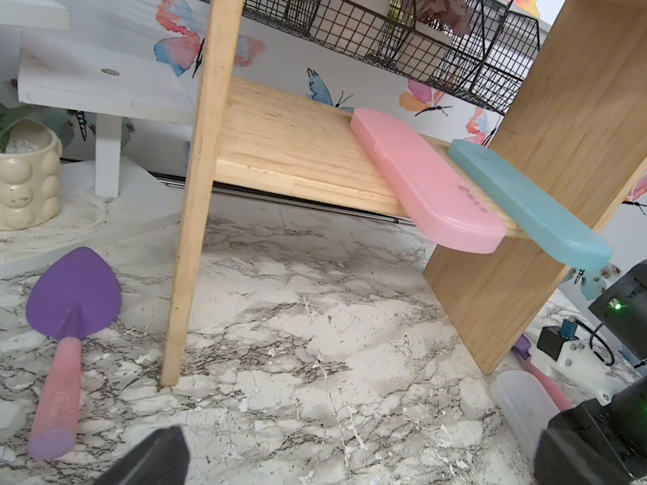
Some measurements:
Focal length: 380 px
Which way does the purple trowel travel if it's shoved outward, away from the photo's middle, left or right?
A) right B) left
B)
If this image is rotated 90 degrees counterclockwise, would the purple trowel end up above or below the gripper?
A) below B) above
A)
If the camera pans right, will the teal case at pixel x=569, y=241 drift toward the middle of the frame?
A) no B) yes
B)
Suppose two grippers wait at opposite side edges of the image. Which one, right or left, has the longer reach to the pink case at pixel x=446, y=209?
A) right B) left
B)
